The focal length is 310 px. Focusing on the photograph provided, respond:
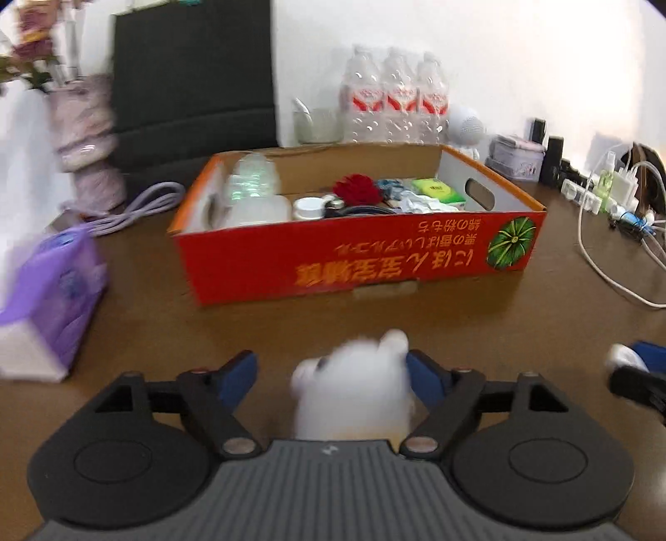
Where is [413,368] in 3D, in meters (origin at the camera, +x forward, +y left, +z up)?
(0.130, -0.036, -0.039)

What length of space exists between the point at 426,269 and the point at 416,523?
23.4 centimetres

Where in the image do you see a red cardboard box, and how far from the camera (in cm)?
[354, 258], 23.4 cm

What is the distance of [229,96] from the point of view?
357 millimetres

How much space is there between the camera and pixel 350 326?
22.8 cm

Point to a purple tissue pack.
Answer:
(50, 300)

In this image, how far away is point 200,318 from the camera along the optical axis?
23.2 centimetres

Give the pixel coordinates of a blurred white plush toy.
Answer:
[354, 395]

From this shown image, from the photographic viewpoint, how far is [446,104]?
1.511 feet

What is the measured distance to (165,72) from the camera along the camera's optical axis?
31.5cm

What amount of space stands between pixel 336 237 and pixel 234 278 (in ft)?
0.268

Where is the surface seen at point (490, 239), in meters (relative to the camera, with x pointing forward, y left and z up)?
(0.248, -0.140, 0.035)

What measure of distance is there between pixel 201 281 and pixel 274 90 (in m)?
0.294

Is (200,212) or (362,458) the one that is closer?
(362,458)

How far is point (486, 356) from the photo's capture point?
0.661ft

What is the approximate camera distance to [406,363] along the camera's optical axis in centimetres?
13.7

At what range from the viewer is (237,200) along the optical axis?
0.318 metres

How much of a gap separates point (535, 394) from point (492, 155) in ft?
2.115

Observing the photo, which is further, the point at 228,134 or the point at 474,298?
the point at 228,134

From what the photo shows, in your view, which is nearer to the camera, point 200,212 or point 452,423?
point 452,423
